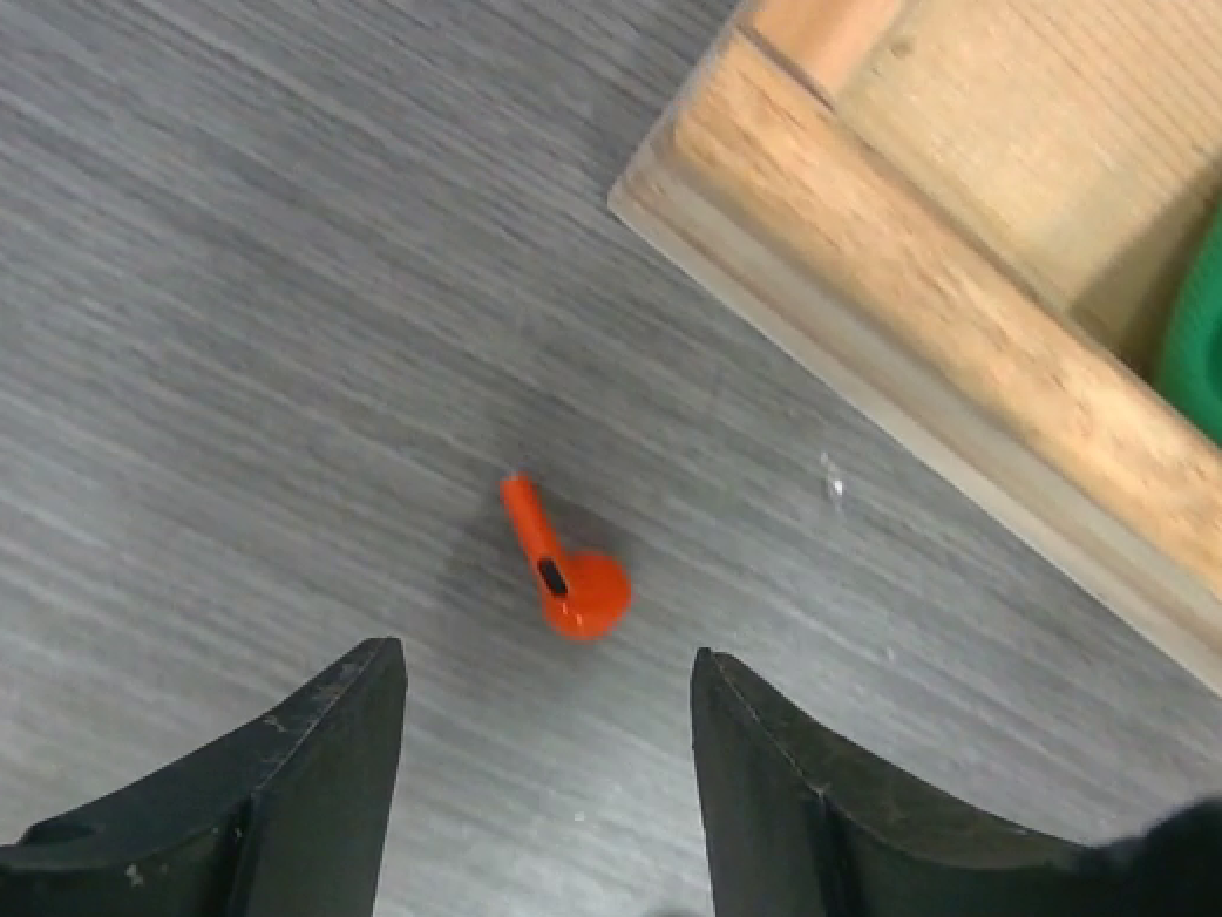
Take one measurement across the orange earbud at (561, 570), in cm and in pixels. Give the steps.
Real span ~ 2.7 cm
Opposite edges: (509, 518), (615, 624)
Apparent span = sqrt((615 - 509)**2 + (624 - 518)**2) = 150 px
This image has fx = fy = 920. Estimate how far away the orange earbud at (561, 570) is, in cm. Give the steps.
Distance = focal length * real span / apparent span = 920 * 2.7 / 150 = 16.6 cm
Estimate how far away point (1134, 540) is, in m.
0.13
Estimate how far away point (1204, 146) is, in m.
0.16
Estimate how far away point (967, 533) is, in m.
0.18
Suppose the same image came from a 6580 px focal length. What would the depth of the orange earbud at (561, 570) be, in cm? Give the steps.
Distance = focal length * real span / apparent span = 6580 * 2.7 / 150 = 118.4 cm
